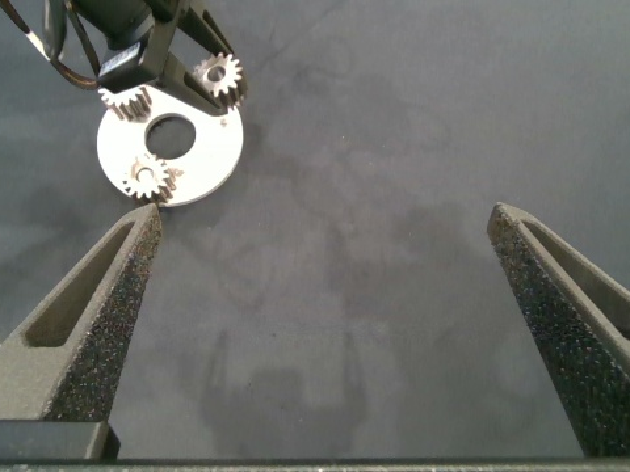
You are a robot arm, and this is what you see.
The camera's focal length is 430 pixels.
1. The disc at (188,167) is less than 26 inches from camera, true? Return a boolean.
True
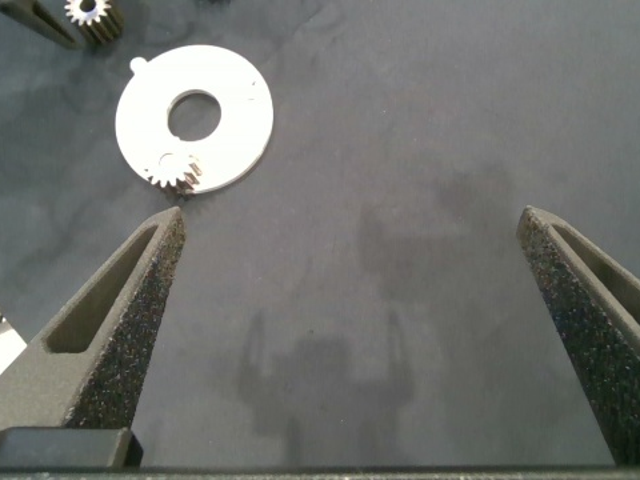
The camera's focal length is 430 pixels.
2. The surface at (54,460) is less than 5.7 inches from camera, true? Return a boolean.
True
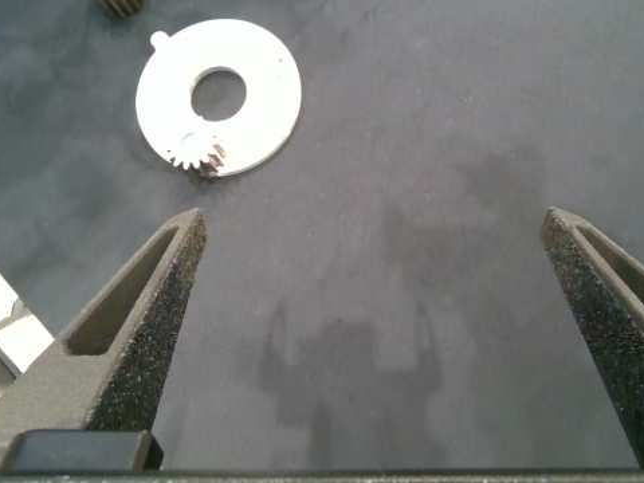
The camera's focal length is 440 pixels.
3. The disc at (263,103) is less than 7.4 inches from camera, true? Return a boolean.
False
